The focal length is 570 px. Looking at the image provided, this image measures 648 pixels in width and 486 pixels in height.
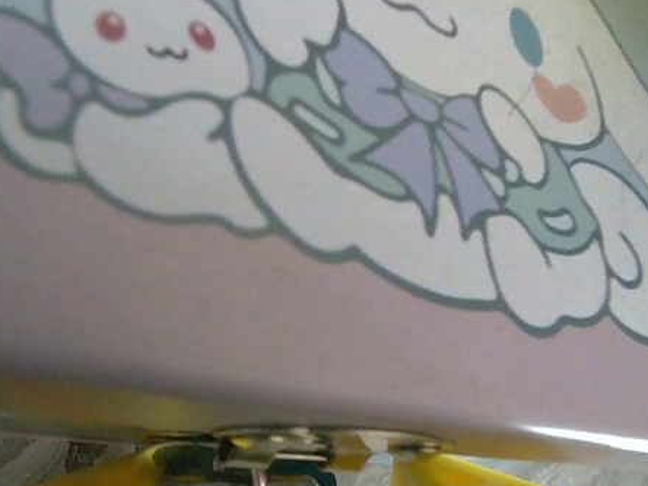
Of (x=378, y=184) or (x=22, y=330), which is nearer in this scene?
(x=22, y=330)

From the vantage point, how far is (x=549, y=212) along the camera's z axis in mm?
74

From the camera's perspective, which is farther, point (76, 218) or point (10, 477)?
point (10, 477)

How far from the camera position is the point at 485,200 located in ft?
0.223

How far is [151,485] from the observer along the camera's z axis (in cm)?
7.4

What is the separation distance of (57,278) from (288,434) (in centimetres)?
3.2

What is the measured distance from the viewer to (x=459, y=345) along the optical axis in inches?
2.43

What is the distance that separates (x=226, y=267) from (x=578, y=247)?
0.160 feet

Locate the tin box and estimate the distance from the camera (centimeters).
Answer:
(241, 294), 4.8 centimeters

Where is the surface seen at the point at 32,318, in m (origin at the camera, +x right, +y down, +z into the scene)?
(-0.021, 0.005, 0.038)

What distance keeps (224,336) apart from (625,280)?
57 mm

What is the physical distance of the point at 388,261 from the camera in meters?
0.059

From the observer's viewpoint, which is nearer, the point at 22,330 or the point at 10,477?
the point at 22,330

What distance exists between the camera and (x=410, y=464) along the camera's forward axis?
0.273 feet

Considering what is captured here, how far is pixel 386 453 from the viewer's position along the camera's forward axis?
0.075 meters

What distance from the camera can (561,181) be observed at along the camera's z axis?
0.252 ft

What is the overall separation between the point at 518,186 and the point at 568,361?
0.070 feet

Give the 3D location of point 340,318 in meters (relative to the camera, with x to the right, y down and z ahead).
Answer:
(0.002, 0.007, 0.055)
